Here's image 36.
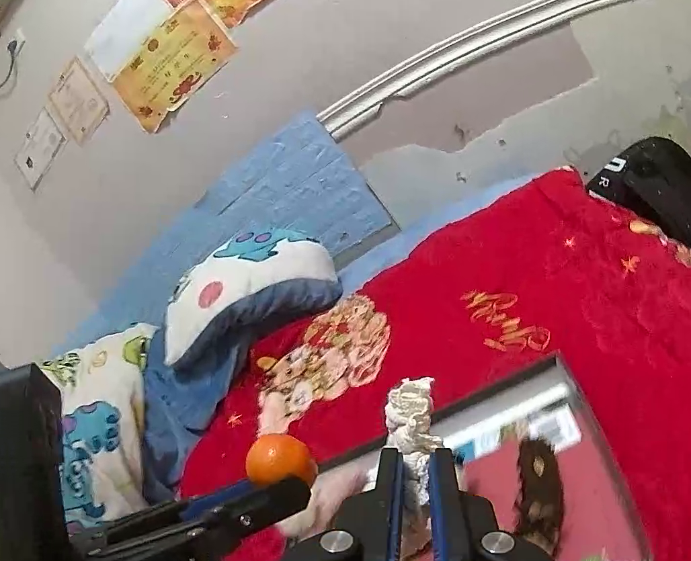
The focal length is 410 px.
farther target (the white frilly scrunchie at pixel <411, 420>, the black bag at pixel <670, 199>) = black bag
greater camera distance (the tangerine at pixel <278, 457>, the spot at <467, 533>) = tangerine at pixel <278, 457>
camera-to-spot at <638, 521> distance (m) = 0.171
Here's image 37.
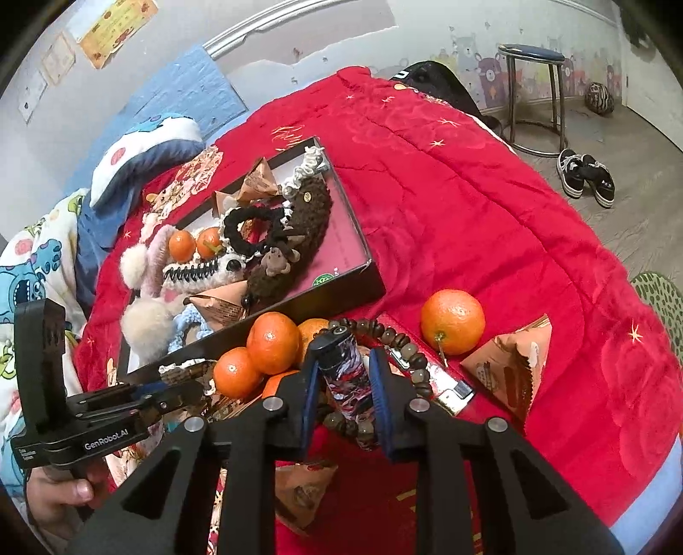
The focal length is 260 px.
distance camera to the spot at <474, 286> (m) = 0.156
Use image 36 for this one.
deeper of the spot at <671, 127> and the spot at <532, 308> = spot at <671, 127>
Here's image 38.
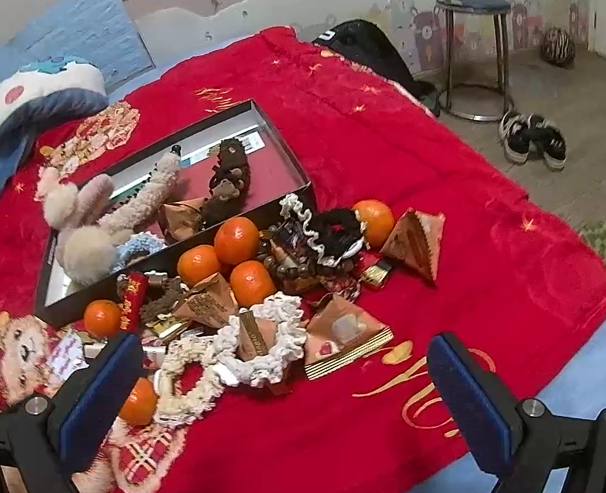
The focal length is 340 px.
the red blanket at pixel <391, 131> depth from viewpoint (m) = 0.369
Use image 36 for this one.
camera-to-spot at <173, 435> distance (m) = 0.713
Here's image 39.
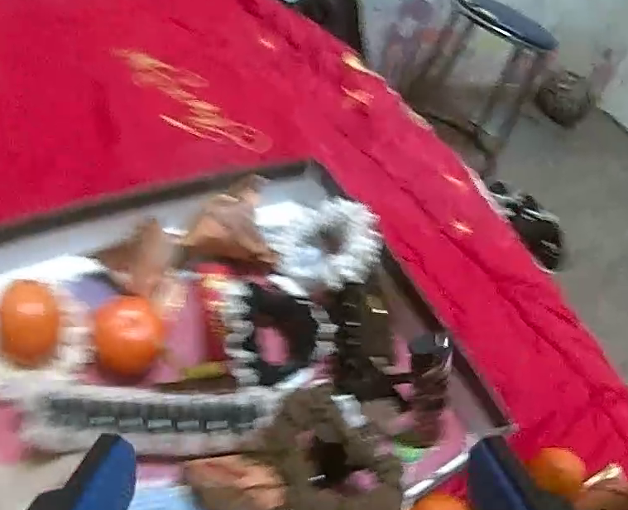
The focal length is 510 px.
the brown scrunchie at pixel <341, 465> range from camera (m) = 0.220
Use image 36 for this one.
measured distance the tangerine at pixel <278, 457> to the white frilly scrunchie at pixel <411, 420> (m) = 0.094
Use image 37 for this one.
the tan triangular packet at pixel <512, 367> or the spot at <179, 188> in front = tan triangular packet at pixel <512, 367>
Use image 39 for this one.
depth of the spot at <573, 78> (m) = 1.867
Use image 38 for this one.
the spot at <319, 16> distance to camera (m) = 1.053
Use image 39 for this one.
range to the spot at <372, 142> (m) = 0.444
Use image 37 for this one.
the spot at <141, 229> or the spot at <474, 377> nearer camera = spot at <474, 377>
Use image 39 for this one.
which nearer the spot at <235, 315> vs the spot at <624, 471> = spot at <235, 315>
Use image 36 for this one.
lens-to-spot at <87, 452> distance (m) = 0.584
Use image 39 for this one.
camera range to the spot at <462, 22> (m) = 1.480
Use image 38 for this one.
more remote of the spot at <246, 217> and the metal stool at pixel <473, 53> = metal stool at pixel <473, 53>
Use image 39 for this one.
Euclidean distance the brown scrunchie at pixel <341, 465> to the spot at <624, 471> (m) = 0.230
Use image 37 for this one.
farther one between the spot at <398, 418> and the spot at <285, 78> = spot at <285, 78>
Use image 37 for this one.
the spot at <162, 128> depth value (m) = 0.519
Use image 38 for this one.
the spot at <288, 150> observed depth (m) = 0.331
